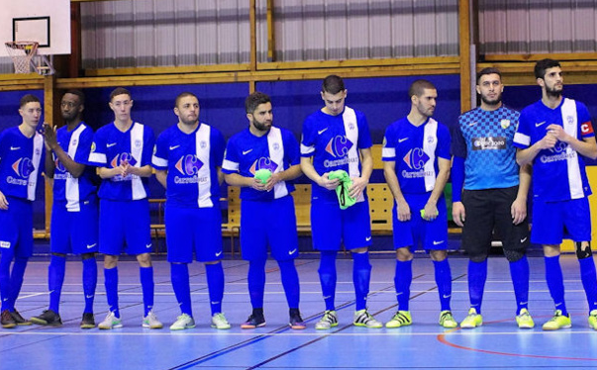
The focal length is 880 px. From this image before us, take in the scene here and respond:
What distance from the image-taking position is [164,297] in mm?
10663

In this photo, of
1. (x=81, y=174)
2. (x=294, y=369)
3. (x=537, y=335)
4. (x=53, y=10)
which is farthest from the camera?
(x=53, y=10)

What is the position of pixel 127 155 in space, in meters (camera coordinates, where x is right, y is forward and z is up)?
(-1.56, 7.99, 0.27)

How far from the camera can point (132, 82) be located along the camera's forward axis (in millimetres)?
19503

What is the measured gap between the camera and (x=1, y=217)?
830 cm

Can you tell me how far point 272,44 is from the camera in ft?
63.2

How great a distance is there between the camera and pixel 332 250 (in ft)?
25.1

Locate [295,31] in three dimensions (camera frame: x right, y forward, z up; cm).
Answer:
(-7, 1925, 337)

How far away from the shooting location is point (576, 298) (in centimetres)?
942

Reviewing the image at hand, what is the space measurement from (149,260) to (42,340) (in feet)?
3.95

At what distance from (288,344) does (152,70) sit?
14012mm

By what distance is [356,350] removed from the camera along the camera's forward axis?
6397mm

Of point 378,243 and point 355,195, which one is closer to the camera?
point 355,195

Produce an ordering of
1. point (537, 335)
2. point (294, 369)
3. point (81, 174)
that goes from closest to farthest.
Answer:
point (294, 369)
point (537, 335)
point (81, 174)

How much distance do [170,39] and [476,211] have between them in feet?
45.0

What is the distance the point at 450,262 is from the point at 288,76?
18.8 ft

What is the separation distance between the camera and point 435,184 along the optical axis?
7.53 m

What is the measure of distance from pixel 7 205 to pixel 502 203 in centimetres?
452

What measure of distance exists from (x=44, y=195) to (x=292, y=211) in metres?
13.4

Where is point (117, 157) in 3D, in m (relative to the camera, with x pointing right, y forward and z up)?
(-1.65, 7.98, 0.25)

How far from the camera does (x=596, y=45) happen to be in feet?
59.7

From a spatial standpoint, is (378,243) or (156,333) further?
(378,243)

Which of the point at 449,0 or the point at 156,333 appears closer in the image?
the point at 156,333
